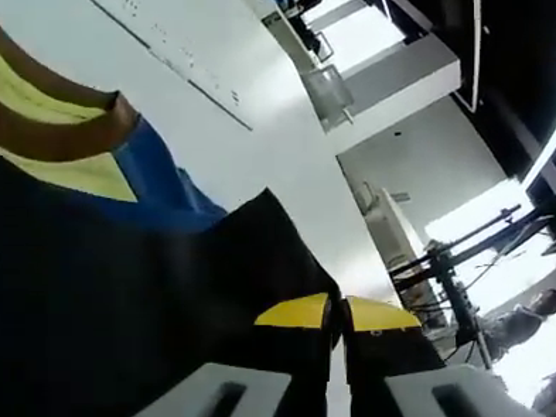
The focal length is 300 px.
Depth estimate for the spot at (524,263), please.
330.8 cm
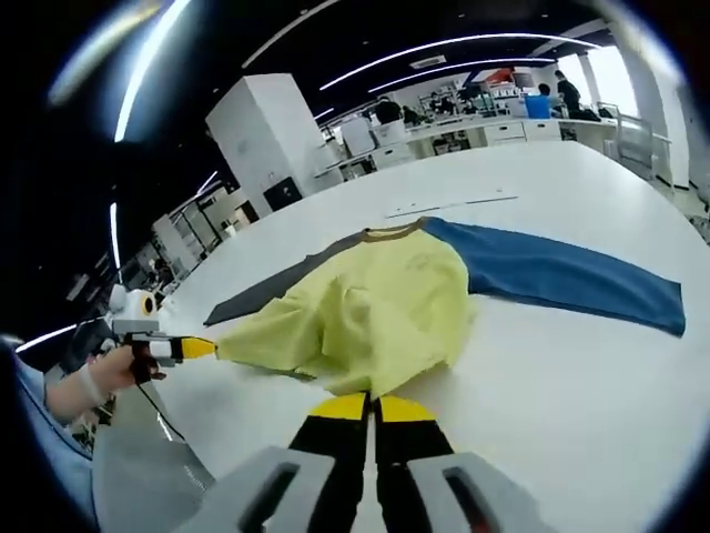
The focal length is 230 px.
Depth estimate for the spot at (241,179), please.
262.2 cm
